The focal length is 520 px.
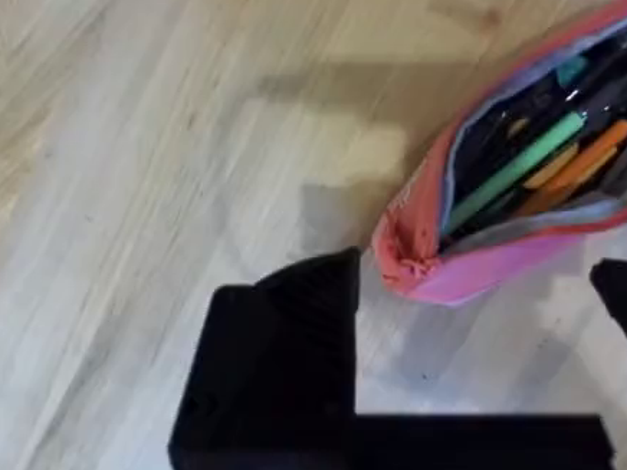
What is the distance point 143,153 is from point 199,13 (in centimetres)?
9.9

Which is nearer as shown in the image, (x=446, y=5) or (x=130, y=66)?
(x=446, y=5)

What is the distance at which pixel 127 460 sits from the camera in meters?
0.40

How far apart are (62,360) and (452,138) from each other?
321 millimetres

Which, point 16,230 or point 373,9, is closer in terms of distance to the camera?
point 373,9

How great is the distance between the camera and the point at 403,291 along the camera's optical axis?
30.8 cm

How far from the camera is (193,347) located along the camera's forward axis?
383 mm

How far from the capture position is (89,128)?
37.0 cm

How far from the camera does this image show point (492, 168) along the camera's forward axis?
0.29 m

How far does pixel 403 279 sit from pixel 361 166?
0.300ft

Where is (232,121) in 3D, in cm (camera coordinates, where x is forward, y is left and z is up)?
(35.6, 5.3, 7.6)

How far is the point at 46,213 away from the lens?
383mm

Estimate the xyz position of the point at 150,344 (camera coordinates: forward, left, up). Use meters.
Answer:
(0.387, 0.116, -0.078)

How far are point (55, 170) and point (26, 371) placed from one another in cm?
15.0

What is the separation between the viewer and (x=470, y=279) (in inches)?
11.44

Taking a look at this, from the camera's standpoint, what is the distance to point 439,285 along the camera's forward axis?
0.952ft

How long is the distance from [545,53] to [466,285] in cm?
13.2

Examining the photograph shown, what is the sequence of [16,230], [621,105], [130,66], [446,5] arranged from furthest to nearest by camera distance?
[16,230], [130,66], [446,5], [621,105]

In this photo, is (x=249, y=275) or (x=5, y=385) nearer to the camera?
(x=249, y=275)

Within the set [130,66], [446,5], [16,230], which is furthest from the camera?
[16,230]

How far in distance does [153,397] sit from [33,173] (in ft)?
0.58

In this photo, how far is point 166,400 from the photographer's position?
39.2 centimetres

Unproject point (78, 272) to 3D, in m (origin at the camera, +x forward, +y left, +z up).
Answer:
(0.386, 0.165, -0.026)
